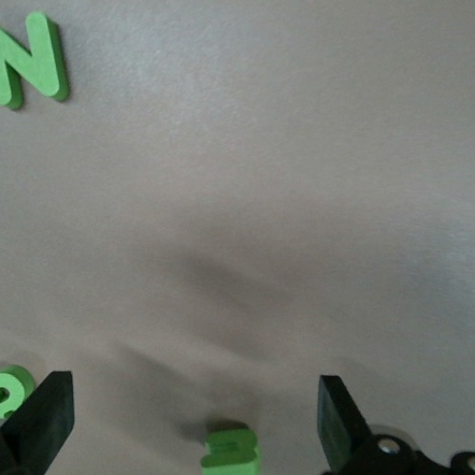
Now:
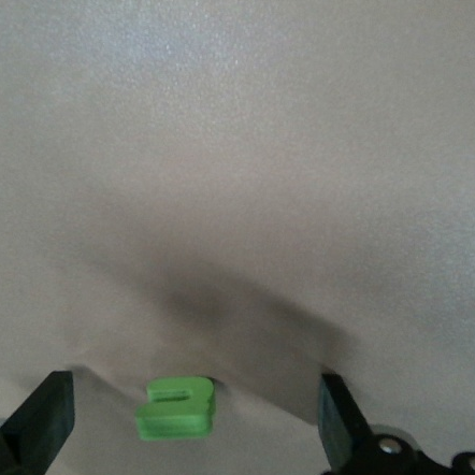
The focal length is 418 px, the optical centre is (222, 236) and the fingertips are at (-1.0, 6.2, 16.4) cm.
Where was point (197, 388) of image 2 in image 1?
[243, 439]
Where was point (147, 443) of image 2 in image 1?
out of view
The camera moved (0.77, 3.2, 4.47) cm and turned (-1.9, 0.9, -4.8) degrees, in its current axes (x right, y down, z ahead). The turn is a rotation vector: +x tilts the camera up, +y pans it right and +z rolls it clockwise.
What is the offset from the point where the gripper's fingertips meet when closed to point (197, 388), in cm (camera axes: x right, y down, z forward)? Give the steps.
In image 1: (243, 439)
Lens distortion: small
Corrected for the turn = (243, 439) rotated by (1.9, -0.9, 4.8) degrees = (220, 423)
Disparity in y = 423 - 388 = 35 px
Pixels from centre = 423 - 236 = 187 px
Depth = (focal length * move down - pixels from centre * move ahead) / disparity = (418 * 3.2 - 187 * 4.47) / 35 = (1337.6 - 835.89) / 35 = 501.71 / 35 = 14.3 cm
Right of the camera = (x - centre x) * depth / focal length = (197 - 222) * 14.3 / 418 = -0.9 cm
Down from the camera = (y - centre y) * depth / focal length = (388 - 236) * 14.3 / 418 = 5.2 cm
Offset = (right, down, depth) - fingertips = (-0.9, 5.2, 14.3) - (-1.0, 6.2, 16.4) = (0.1, -1.0, -2.1) cm
If I closed now, would that point be between the fingertips? maybe
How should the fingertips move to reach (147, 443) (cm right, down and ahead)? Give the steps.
In image 1: out of view, so can't triangulate
Depth: about 15.5 cm
Right of the camera = (x - centre x) * depth / focal length = (147 - 222) * 15.5 / 418 = -2.8 cm
Down from the camera = (y - centre y) * depth / focal length = (443 - 236) * 15.5 / 418 = 7.7 cm
Offset = (right, down, depth) - fingertips = (-2.8, 7.7, 15.5) - (-1.0, 6.2, 16.4) = (-1.8, 1.5, -0.9) cm
If I closed now, would that point be between the fingertips? maybe
